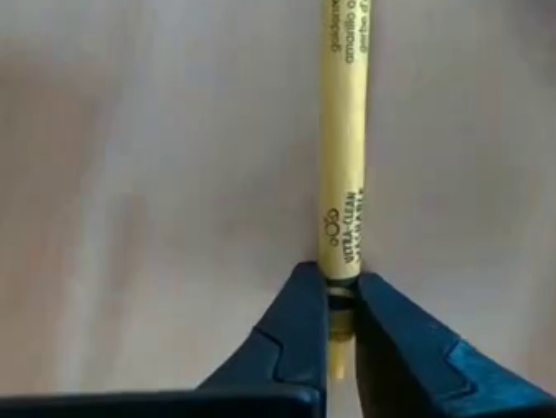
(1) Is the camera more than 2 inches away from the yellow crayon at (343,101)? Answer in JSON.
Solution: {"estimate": true}
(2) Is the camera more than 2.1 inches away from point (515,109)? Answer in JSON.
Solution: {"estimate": true}
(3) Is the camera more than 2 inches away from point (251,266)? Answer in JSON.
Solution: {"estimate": true}
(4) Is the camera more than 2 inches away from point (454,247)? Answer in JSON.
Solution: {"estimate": true}
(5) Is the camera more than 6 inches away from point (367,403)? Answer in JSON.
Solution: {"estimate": false}
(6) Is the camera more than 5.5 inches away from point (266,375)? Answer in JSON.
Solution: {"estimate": false}
